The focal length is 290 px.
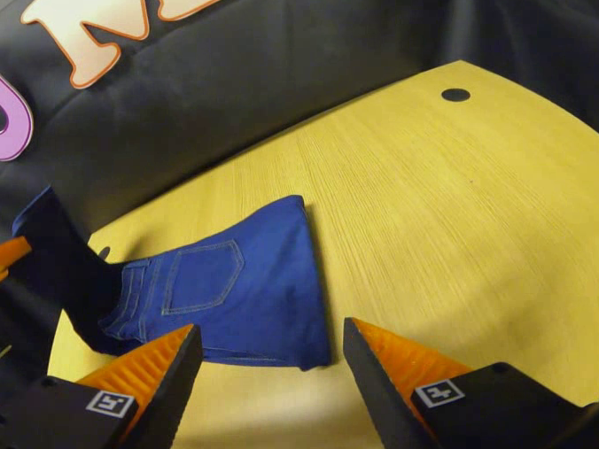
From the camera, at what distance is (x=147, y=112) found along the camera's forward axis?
1.436 ft

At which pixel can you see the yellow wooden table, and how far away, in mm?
(479, 236), 266 mm

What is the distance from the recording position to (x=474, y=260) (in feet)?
0.836

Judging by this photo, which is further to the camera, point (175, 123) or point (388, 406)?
point (175, 123)

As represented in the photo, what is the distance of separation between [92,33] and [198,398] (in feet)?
2.195

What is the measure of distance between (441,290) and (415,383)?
19.4 centimetres

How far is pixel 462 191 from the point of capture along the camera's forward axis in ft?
1.006

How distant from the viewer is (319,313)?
0.270 meters

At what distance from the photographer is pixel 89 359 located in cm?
37.1

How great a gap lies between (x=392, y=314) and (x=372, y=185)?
19.9cm

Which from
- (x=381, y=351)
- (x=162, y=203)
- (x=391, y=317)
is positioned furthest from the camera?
(x=162, y=203)

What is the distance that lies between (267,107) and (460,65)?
17.89 inches

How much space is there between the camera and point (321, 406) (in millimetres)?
227

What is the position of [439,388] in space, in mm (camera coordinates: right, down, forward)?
(51, 65, 74)

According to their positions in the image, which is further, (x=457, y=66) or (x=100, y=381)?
(x=457, y=66)

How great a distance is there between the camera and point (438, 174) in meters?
0.337

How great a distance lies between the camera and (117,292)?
1.320 feet

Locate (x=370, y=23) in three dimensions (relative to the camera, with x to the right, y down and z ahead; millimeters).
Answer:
(151, -426, 398)
